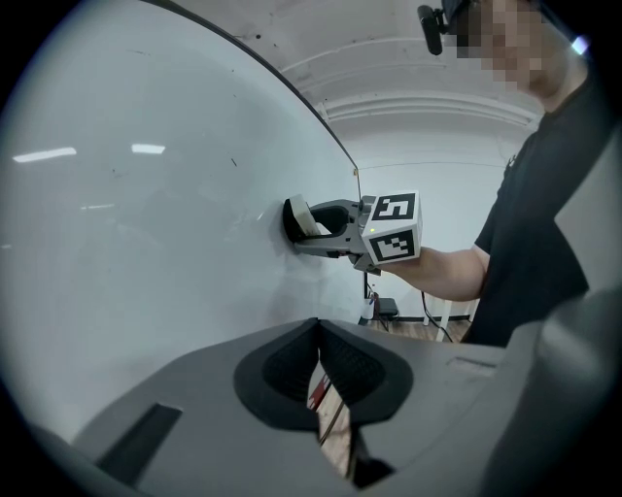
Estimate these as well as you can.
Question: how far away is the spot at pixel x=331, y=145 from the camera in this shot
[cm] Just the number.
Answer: 46.5

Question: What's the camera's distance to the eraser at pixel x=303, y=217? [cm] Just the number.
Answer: 23.1

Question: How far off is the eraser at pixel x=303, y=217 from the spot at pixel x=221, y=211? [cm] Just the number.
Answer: 12.1

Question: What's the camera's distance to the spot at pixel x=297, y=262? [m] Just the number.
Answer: 0.285

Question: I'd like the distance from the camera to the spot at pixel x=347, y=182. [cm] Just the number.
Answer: 61.5

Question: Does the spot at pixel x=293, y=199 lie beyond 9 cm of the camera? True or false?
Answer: True

